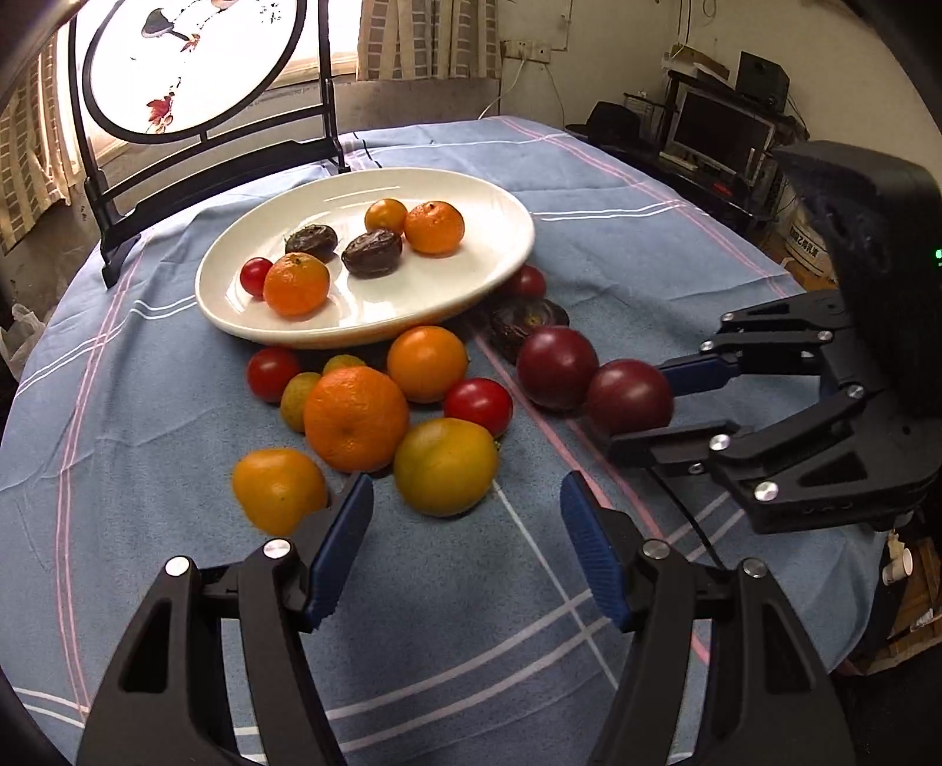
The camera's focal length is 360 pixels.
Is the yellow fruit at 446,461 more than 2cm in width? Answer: Yes.
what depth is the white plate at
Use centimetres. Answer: Around 22.7cm.
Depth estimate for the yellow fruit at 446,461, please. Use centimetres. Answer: Around 12.6cm.
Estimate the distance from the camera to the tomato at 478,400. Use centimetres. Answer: Around 15.3cm.
